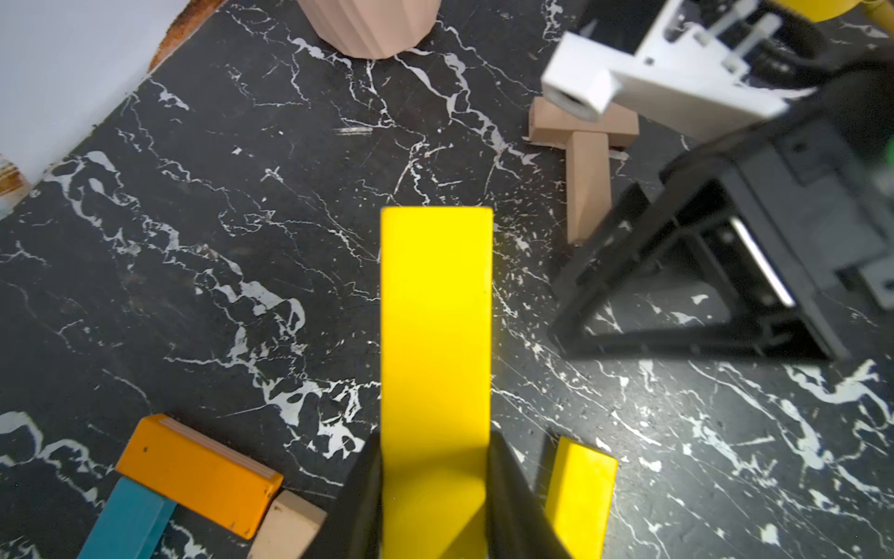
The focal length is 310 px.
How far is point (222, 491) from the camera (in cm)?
17.4
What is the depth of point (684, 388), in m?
0.203
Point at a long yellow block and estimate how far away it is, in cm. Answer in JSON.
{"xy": [582, 482], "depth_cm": 17.6}
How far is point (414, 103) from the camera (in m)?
0.241
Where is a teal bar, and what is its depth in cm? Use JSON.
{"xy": [125, 534], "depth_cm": 16.9}
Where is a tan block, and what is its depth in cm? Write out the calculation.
Location: (588, 175)
Edges: (566, 188), (610, 187)
Span in pixels = sqrt((610 - 566)^2 + (188 - 187)^2) = 44 px
Actual span ≈ 2.9 cm
Depth = focal length * actual span / span in pixels = 310 * 2.9 / 44 = 20.4 cm
